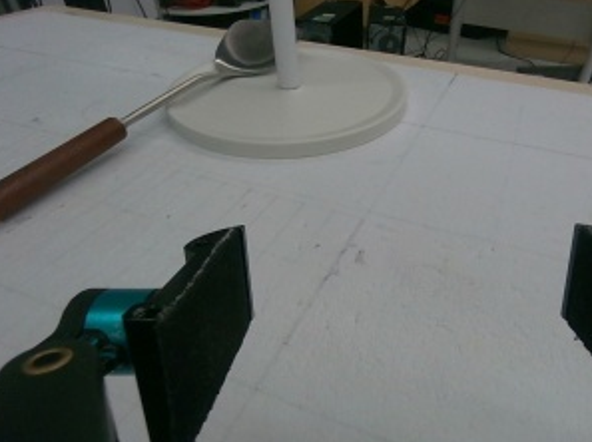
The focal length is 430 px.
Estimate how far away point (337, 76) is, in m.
0.40
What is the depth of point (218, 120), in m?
0.33
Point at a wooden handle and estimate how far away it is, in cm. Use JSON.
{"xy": [6, 198], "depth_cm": 24.5}
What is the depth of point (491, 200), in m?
0.28
